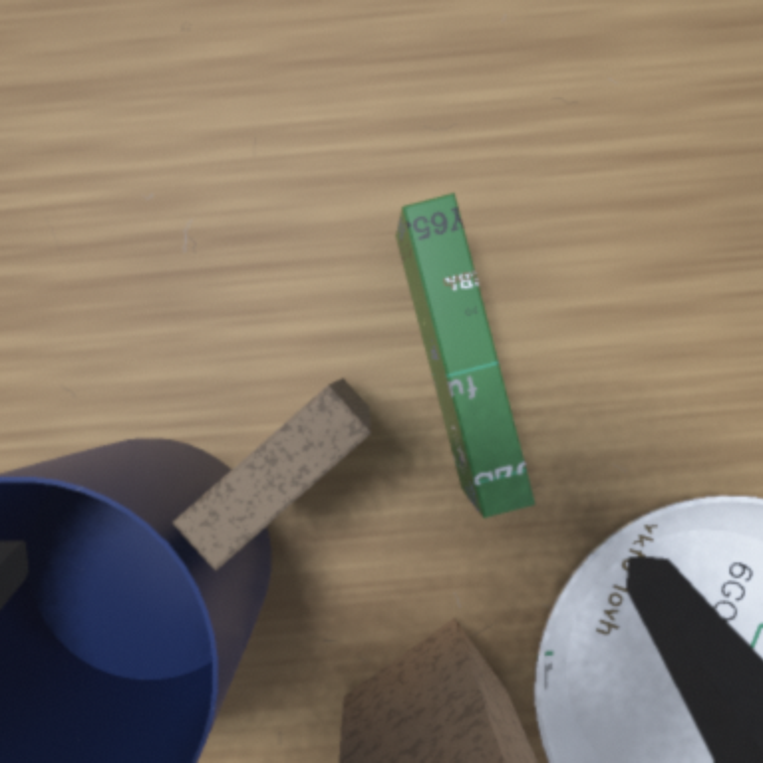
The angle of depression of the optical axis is 89 degrees.
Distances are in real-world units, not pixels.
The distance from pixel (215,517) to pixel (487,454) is 8 centimetres.
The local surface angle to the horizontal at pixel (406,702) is 90 degrees.
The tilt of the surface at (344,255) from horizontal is 0 degrees.
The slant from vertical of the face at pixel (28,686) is 1 degree.
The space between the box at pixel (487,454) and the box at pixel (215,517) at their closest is 2 centimetres.
